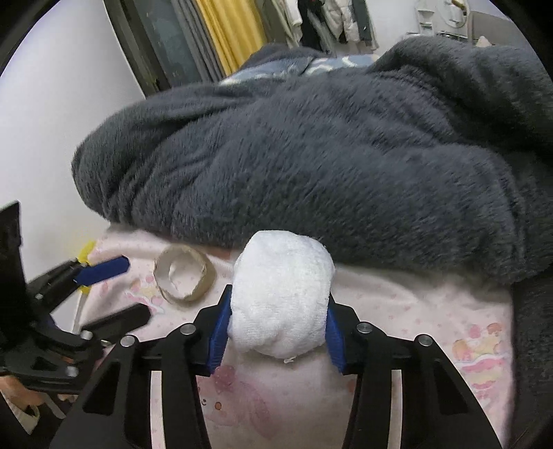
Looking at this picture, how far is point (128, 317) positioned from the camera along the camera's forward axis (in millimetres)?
102

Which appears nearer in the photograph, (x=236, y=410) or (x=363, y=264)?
(x=236, y=410)

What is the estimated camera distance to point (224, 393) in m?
0.101

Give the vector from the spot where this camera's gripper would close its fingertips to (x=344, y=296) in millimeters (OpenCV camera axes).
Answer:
(43, 5, 1)

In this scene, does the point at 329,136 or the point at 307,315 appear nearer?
the point at 307,315

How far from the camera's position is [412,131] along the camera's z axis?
0.117 metres

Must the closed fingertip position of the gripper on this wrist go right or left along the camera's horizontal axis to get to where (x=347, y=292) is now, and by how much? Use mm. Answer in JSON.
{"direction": "right", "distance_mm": 46}

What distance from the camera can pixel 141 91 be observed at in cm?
148.1

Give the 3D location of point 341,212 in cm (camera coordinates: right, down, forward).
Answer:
(3.5, -1.1, 10.9)

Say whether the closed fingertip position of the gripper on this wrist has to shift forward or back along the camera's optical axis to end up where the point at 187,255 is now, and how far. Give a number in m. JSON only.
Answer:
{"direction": "forward", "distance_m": 0.041}

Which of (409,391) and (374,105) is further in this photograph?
(374,105)

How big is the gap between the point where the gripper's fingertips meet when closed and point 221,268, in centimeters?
5.7

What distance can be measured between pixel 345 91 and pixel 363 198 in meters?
0.101

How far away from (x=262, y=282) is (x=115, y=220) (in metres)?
0.247

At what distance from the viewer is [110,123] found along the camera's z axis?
17.1 centimetres

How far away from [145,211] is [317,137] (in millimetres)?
184

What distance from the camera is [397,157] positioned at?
10.5cm

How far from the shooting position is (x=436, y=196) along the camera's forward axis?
8.9cm

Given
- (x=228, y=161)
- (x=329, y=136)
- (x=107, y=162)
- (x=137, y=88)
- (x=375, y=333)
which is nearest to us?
(x=375, y=333)

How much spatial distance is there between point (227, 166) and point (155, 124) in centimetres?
12.8

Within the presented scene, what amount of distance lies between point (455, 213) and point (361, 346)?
0.086 m

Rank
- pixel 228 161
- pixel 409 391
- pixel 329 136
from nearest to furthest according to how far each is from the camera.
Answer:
pixel 409 391
pixel 329 136
pixel 228 161

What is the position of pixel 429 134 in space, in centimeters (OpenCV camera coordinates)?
(11.7, -7.5, 11.8)

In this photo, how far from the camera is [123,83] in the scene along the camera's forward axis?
1.199 metres

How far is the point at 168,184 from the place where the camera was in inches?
7.14

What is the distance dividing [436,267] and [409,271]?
25 millimetres

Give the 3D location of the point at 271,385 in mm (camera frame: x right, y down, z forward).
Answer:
(-3, 89, 101)
